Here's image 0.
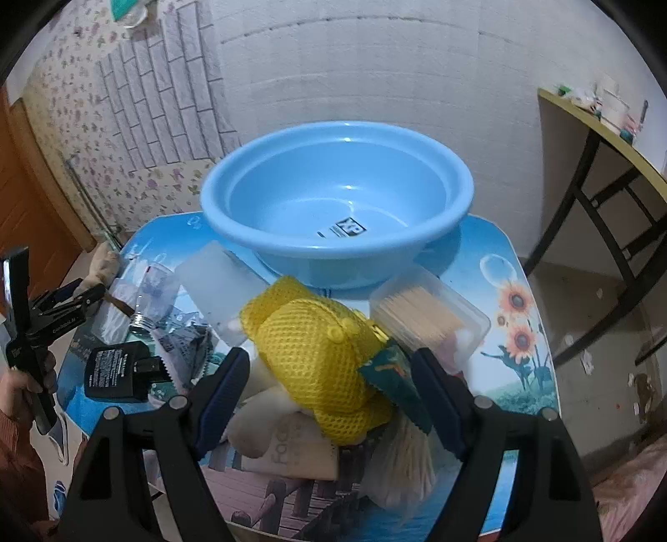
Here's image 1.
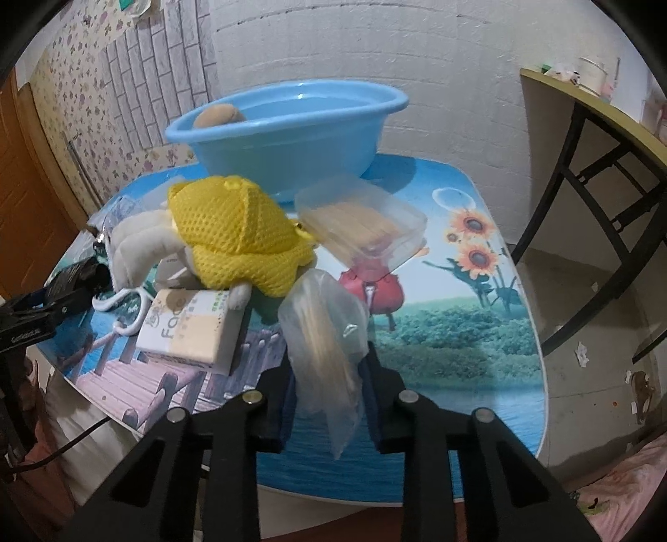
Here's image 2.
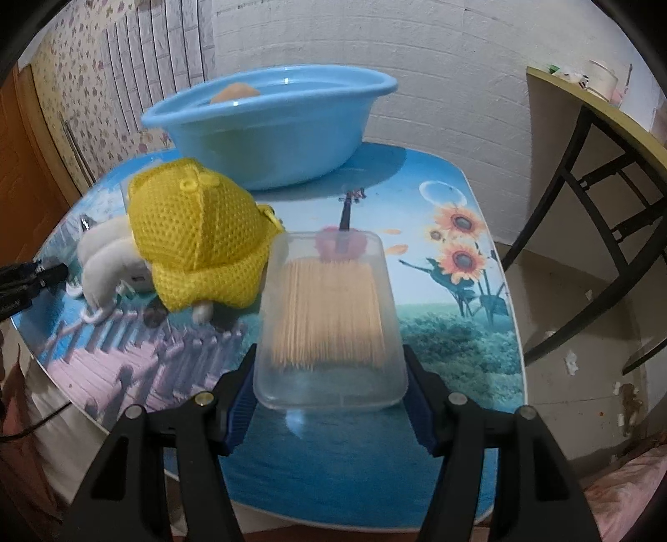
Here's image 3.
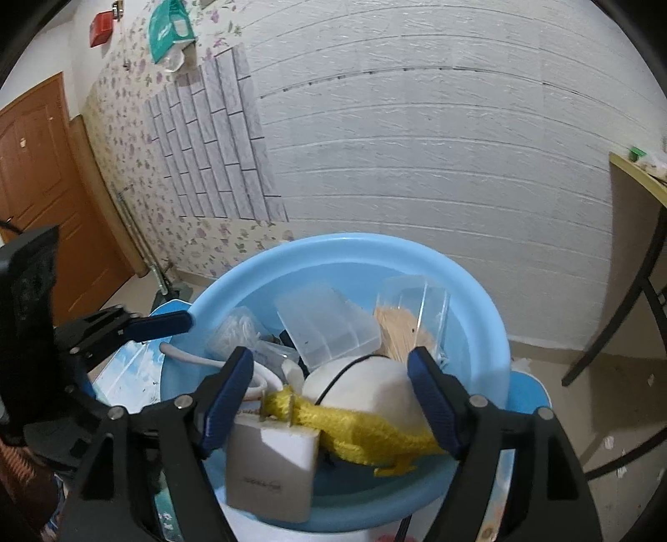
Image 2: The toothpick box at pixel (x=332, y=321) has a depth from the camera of 106mm.
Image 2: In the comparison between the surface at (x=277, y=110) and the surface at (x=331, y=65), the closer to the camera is the surface at (x=277, y=110).
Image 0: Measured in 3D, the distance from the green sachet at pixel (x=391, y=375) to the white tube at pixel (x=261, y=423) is 72mm.
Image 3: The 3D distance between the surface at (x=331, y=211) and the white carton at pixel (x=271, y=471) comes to 679mm.
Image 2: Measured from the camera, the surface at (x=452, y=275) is 160mm away.
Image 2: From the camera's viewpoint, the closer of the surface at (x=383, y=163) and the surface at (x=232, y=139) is the surface at (x=232, y=139).
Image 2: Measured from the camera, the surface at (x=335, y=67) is 248mm away.
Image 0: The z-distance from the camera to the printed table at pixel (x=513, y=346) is 185mm.
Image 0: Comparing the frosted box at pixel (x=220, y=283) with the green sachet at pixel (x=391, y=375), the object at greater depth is the frosted box.
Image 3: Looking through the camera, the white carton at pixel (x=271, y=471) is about 80mm away.
